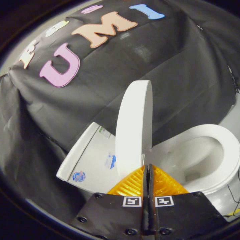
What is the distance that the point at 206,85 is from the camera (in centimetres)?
55.1

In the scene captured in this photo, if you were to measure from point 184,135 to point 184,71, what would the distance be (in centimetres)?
49.1

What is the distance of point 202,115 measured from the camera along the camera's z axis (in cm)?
61.9

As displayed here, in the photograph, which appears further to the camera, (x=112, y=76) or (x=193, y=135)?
(x=112, y=76)

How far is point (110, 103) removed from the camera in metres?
0.658

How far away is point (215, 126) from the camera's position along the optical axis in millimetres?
283

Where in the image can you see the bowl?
[200,160]

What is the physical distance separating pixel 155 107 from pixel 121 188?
2.016 feet

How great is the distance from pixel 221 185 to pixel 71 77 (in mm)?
886

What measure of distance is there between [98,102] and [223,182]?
720 mm

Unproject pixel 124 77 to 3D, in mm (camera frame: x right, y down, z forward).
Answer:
(15, -285, 595)

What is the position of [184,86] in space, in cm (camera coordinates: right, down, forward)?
(39.4, -25.7, 58.1)

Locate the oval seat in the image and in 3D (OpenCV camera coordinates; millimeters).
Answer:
(227,146), at (311, 93, 196)

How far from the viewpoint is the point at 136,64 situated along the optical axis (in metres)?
0.561

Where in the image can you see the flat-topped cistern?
(90, 156)

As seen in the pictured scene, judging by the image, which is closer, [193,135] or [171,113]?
[193,135]

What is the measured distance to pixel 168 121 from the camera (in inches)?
25.91

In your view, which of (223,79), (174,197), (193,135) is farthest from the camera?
(223,79)

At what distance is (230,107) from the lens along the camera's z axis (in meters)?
0.543

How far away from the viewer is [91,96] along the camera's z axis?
2.115 feet

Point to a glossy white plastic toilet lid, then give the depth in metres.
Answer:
(133,126), 0.136 metres
